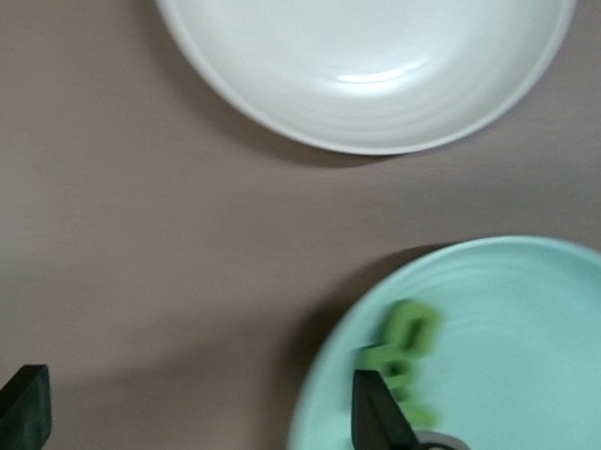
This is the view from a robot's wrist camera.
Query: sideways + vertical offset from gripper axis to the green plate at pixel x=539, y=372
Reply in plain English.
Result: Shift 6.2 inches right and 1.1 inches down.
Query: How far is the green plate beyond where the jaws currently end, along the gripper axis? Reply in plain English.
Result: 3.2 inches along the approach axis.
